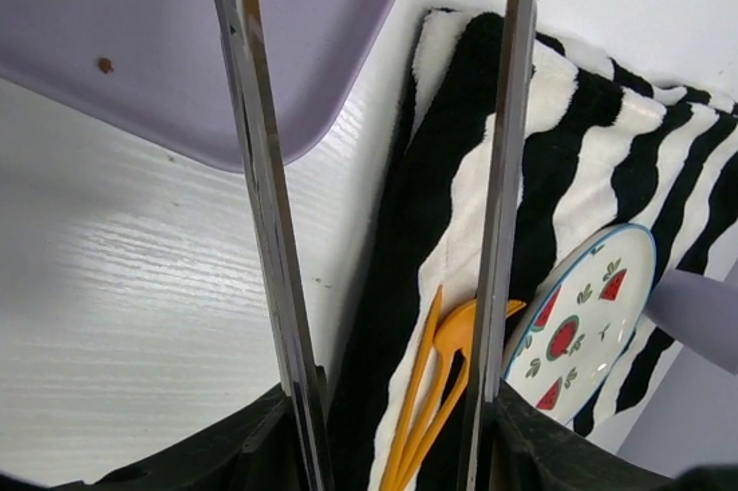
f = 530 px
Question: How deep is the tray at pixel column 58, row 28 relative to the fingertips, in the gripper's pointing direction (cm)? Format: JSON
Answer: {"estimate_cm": 4.8}

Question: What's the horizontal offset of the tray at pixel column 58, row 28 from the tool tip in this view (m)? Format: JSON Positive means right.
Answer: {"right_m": -0.080}

